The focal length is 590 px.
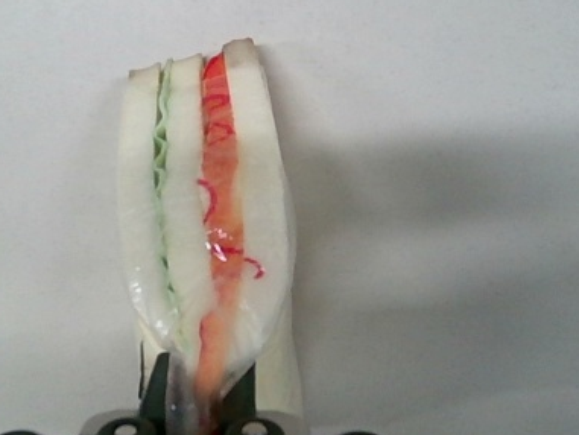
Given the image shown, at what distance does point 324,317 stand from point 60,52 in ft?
0.47

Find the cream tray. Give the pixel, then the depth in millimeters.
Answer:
(491, 128), 216 millimeters

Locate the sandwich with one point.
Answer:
[207, 224]

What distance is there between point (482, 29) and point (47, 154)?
0.545 feet

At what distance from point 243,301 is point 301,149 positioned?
0.09m

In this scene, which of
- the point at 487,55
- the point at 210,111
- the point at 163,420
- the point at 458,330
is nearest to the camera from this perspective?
the point at 163,420

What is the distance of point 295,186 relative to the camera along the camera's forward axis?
0.22 metres

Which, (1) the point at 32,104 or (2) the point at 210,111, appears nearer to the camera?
(2) the point at 210,111

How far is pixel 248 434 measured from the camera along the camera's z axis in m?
0.12

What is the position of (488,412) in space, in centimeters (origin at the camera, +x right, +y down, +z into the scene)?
(8.0, 7.8, 24.5)

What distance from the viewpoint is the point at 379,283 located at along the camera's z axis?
23.2cm

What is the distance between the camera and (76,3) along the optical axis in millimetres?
207

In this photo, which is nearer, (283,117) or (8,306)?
(283,117)

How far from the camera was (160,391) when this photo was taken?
13.5 centimetres

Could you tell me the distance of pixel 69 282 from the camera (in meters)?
0.23

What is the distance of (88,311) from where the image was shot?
0.24 m

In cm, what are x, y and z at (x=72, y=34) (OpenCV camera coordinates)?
(-8.0, -6.7, 20.9)

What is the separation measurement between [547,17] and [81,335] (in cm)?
21.4

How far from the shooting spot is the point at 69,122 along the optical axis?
0.714ft
